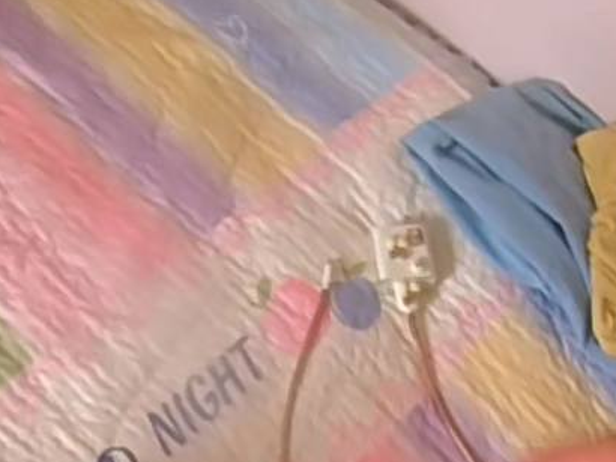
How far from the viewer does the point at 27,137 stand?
1.03 metres

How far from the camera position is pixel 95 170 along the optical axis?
1.01 meters

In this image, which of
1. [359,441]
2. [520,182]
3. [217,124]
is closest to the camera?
[359,441]

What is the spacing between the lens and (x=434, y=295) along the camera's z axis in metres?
0.96

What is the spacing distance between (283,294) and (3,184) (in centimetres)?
30.9

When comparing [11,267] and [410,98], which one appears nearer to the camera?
[11,267]

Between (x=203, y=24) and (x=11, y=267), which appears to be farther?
(x=203, y=24)

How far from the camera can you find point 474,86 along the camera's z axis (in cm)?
111.8

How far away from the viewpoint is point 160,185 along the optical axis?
1.00 meters

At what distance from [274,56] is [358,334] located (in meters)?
0.36

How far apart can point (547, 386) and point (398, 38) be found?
441 millimetres

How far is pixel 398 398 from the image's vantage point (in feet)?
2.94

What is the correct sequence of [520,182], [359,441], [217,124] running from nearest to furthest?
[359,441]
[520,182]
[217,124]

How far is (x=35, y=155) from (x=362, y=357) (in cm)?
40.0

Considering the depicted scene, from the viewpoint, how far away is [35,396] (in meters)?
0.87

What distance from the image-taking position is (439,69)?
1.11 meters

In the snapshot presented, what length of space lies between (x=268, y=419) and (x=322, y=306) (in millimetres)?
124

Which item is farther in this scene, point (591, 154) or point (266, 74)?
point (266, 74)

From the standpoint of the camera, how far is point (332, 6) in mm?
1150

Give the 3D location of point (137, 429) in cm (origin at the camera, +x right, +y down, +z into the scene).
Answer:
(-14.9, 17.4, 86.3)

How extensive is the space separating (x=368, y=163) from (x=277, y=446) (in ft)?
1.08

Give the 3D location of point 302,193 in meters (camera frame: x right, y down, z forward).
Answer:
(-0.005, -0.039, 1.016)

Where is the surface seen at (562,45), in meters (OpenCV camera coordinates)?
(0.284, -0.206, 1.087)
